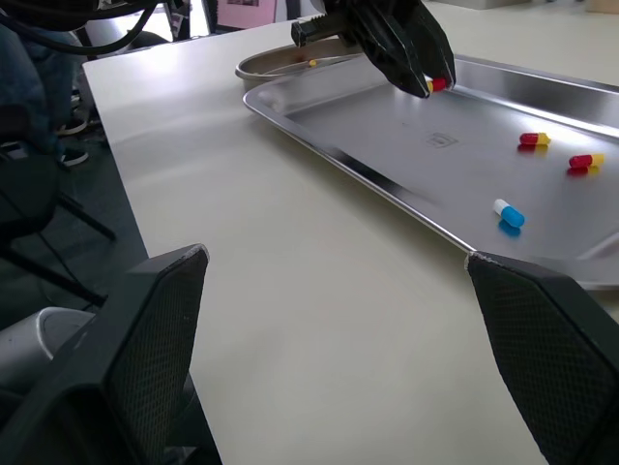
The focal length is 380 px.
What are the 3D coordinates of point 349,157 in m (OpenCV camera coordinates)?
(0.022, -0.043, 0.216)

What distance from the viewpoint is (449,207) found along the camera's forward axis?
0.673 feet

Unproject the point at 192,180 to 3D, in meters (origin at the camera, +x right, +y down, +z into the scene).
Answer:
(-0.082, -0.037, 0.263)

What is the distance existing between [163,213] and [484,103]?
267 millimetres

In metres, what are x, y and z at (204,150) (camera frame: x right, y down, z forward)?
(-0.084, -0.065, 0.299)

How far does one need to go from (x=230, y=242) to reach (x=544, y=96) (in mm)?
256

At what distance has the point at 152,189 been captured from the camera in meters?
0.259

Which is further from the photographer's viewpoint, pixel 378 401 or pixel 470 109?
pixel 470 109

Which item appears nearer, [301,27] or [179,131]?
[301,27]

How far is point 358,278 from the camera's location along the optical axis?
0.564ft

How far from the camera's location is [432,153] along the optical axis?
25.7cm

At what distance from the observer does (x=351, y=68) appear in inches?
14.33

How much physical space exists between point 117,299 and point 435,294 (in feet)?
0.419

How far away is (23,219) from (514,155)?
3.282ft

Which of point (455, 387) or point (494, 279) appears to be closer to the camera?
point (494, 279)

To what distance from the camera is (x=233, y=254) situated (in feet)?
0.638

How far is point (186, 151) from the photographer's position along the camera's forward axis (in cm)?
30.1

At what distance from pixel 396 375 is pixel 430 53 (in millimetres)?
184

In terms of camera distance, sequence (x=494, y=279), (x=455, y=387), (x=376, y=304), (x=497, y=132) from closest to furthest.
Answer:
(x=494, y=279)
(x=455, y=387)
(x=376, y=304)
(x=497, y=132)

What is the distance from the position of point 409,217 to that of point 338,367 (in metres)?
0.097

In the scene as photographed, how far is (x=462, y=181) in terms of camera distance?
0.226 meters

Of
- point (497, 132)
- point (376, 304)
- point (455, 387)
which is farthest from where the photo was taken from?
point (497, 132)

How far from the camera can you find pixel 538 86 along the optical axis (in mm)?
284
